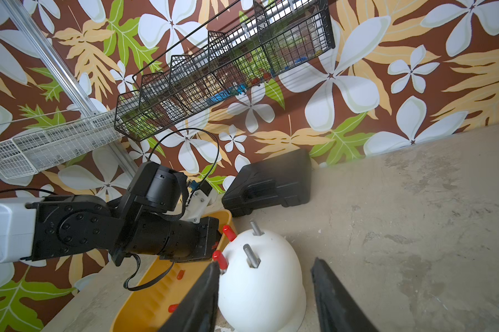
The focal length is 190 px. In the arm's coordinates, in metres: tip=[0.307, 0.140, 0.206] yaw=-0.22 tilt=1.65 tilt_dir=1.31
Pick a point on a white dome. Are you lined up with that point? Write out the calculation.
White dome: at (259, 290)
Where the gripper would land, going straight down: below the image
Error right in the image ≈ -0.052 m
Error up in the image ≈ 0.075 m
Image right, in the arm's axes = (cos(yaw), sin(yaw)) = (cos(-0.22), sin(-0.22)) = (0.976, -0.218)
Image up, in the arm's axes = (-sin(yaw), cos(yaw)) = (0.218, 0.976)
Move = error right × image right + error up × image up = -0.052 × (0.976, -0.218) + 0.075 × (0.218, 0.976) = (-0.034, 0.085) m
Goal = tip + move = (0.307, 0.140) + (-0.034, 0.085) = (0.273, 0.225) m
Length of the move = √((-0.034)² + 0.085²) = 0.092 m
Lined up (within 0.02 m)? 0.092 ≥ 0.02, so no
